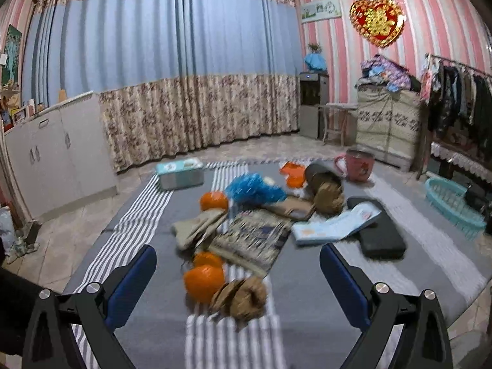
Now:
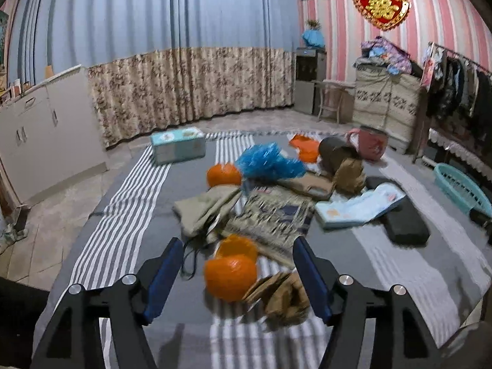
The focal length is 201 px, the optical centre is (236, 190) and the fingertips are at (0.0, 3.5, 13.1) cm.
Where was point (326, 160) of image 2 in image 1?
[309, 185]
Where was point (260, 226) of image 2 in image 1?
[238, 243]
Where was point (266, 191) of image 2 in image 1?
[250, 214]
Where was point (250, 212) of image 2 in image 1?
[231, 231]
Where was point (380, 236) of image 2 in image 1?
[352, 251]
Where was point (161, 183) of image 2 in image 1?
[163, 206]
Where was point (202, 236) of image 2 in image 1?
[191, 249]
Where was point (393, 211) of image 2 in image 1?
[367, 228]
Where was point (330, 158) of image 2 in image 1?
[312, 183]
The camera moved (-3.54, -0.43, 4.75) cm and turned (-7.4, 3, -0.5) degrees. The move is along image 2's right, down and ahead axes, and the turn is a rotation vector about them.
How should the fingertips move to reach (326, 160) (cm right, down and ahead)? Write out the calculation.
Same point in image 1: (309, 185)
Lens distortion: too large to triangulate
Depth ~ 32.2 cm
Right of the camera ~ 15.5 cm
Down from the camera ~ -5.2 cm
Offset = (right, down, depth) - fingertips = (15.5, -5.2, 32.2) - (0.0, 3.5, 13.1) = (15.5, -8.7, 19.1) cm
Is that point where the fingertips would close? no
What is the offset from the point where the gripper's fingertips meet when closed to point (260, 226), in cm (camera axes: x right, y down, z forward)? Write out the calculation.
Same point in image 1: (238, 243)
Lens distortion: small
With the camera's turn undone = (238, 243) rotated by (7.4, -3, 0.5) degrees = (227, 216)
Disparity in x = 227 - 260 = -33 px
Pixels from centre = 227 - 236 = -9 px
Depth = (focal length * move right - pixels from centre * move ahead) / disparity = (201 * (-3.54) - (-9) * 4.75) / (-33) = (-711.54 - (-42.75)) / (-33) = -668.79 / (-33) = 20.3 cm
Right of the camera = (x - centre x) * depth / focal length = (260 - 236) * 20.3 / 201 = 2.4 cm
Down from the camera = (y - centre y) * depth / focal length = (226 - 190) * 20.3 / 201 = 3.6 cm
Offset = (right, down, depth) - fingertips = (2.4, 3.6, 20.3) - (0.0, 3.5, 13.1) = (2.4, 0.1, 7.2) cm
Is that point where the fingertips would close? no
